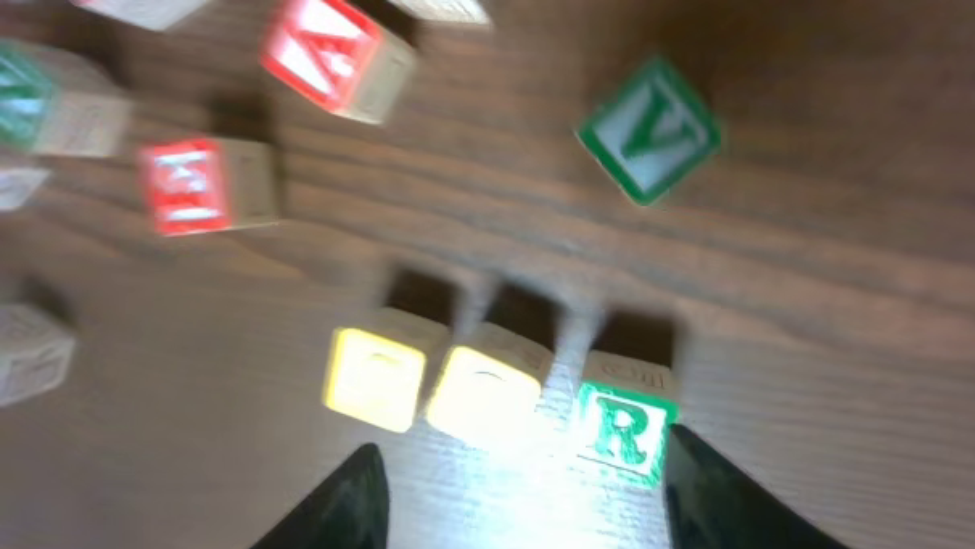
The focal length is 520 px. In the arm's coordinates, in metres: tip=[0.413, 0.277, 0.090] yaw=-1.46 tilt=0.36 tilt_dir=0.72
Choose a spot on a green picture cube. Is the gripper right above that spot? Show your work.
Green picture cube: pixel (628, 409)
Where the gripper would land: (567, 350)
Error right in the image ≈ 0.021 m
Error up in the image ≈ -0.010 m
Image right, in the arm's axes = (cos(yaw), sin(yaw)) = (cos(-1.46), sin(-1.46)) = (0.111, -0.994)
Image up, in the arm's axes = (-sin(yaw), cos(yaw)) = (0.994, 0.111)
Move = error right × image right + error up × image up = 0.021 × (0.111, -0.994) + (-0.010) × (0.994, 0.111) = (-0.008, -0.022) m
Goal = tip + move = (0.413, 0.277) + (-0.008, -0.022) = (0.405, 0.255) m
Distance to move = √((-0.008)² + (-0.022)²) = 0.023 m
Lined up (within 0.02 m)? 0.023 ≥ 0.02, so no
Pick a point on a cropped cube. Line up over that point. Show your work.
Cropped cube: pixel (209, 176)
Where the gripper would land: (567, 350)
Error right in the image ≈ -0.115 m
Error up in the image ≈ 0.060 m
Image right, in the arm's axes = (cos(yaw), sin(yaw)) = (cos(-1.46), sin(-1.46)) = (0.111, -0.994)
Image up, in the arm's axes = (-sin(yaw), cos(yaw)) = (0.994, 0.111)
Move = error right × image right + error up × image up = -0.115 × (0.111, -0.994) + 0.060 × (0.994, 0.111) = (0.047, 0.121) m
Goal = tip + move = (0.413, 0.277) + (0.047, 0.121) = (0.460, 0.398) m
Distance to move = √(0.047² + 0.121²) = 0.130 m
Lined up before moving (within 0.02 m)? 0.130 ≥ 0.02, so no
